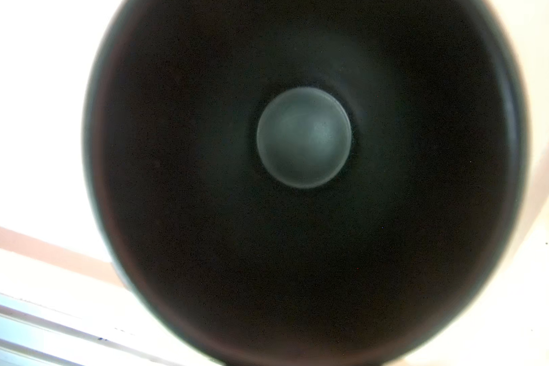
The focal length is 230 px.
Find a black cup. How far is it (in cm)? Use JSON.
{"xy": [316, 277], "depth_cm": 7.6}
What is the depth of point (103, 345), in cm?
17.7
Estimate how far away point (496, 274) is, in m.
0.16
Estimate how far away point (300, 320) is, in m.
0.06
